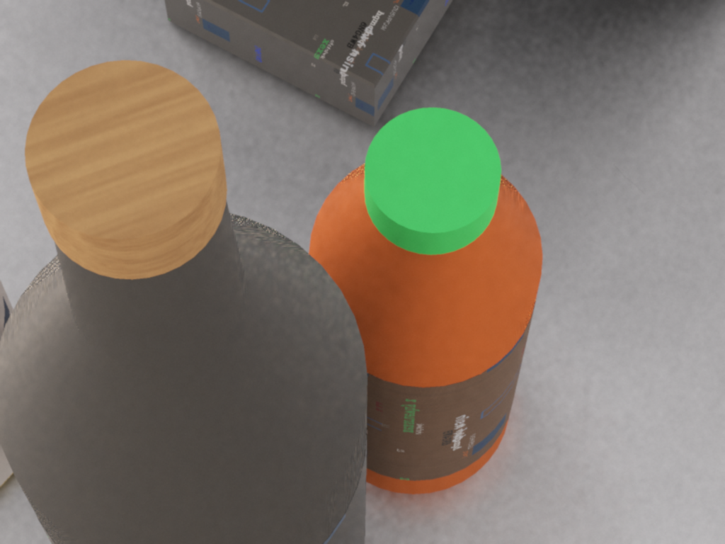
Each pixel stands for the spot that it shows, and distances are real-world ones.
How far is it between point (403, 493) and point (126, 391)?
24.3cm

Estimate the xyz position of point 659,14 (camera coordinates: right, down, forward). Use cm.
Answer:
(9.3, -8.1, 67.6)

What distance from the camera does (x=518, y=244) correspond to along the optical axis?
506 mm

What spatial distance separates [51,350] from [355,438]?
0.221ft

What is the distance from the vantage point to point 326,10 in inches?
25.34

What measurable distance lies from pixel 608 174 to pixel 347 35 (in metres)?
0.090

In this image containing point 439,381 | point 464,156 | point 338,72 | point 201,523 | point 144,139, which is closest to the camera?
point 144,139

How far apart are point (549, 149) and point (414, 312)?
0.569 feet

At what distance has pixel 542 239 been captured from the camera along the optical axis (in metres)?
0.649

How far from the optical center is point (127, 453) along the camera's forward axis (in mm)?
401

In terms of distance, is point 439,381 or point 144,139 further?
point 439,381

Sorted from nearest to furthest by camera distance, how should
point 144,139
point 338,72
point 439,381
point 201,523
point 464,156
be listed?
1. point 144,139
2. point 201,523
3. point 464,156
4. point 439,381
5. point 338,72

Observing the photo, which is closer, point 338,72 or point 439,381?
point 439,381

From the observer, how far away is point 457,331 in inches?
19.85

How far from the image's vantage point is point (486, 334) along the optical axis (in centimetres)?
50.9

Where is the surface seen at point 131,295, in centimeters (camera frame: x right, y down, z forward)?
(-3.7, 0.4, 34.9)

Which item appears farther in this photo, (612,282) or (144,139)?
(612,282)

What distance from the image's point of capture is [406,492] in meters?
0.620

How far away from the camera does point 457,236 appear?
47.3 cm

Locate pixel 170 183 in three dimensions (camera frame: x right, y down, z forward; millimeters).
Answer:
(-29, -14, 328)

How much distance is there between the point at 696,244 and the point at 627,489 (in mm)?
80

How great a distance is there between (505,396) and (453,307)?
80 millimetres

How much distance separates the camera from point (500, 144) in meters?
0.660
